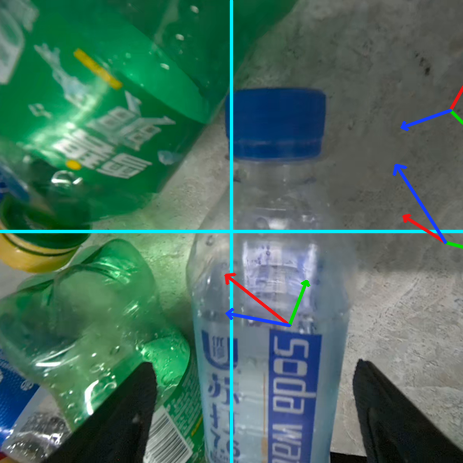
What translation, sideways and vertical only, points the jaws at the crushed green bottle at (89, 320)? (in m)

Roughly 0.067 metres to the left and 0.006 metres up.

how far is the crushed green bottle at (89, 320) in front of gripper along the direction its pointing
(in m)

About 0.020 metres along the axis.

